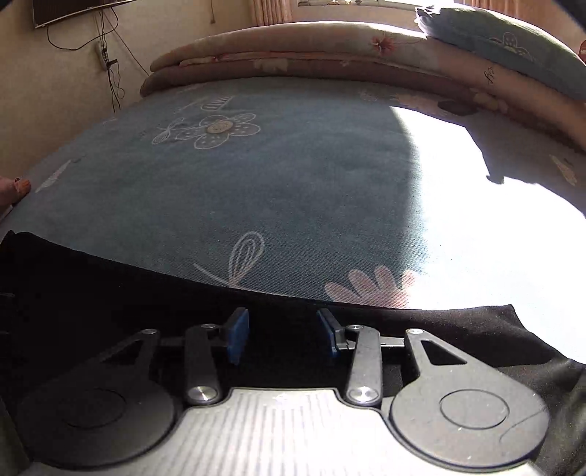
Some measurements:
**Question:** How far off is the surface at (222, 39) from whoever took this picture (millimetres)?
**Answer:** 783

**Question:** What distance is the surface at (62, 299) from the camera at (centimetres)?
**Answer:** 21.6

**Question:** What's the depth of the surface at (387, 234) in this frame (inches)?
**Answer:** 9.9

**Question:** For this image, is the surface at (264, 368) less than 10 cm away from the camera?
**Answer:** no

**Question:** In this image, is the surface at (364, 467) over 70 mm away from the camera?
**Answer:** no

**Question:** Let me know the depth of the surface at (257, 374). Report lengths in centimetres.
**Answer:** 15.1

